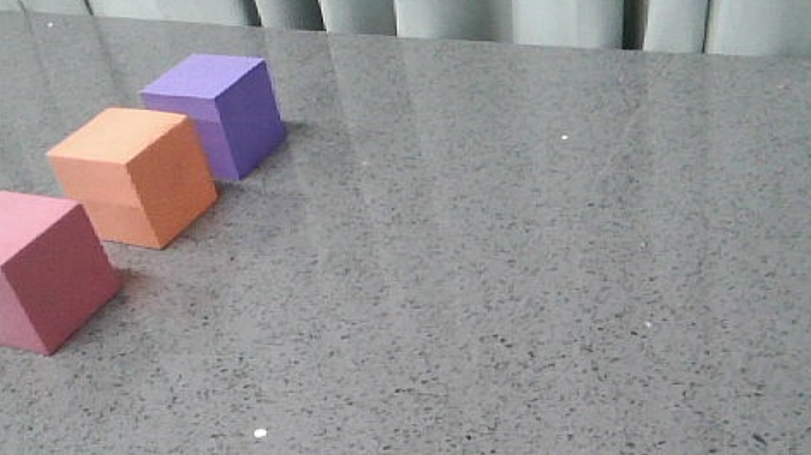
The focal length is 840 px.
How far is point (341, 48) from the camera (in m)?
0.72
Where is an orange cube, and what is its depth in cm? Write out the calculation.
Position in the image: (134, 167)
Opposite edges: (98, 115), (181, 230)
Apparent size = sqrt((181 - 98)^2 + (230 - 115)^2) = 142 px
True size: about 8.8 cm
Distance from the camera = focal length * true size / apparent size = 840 * 8.8 / 142 = 52.1 cm
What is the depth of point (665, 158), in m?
0.51
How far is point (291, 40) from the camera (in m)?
0.75
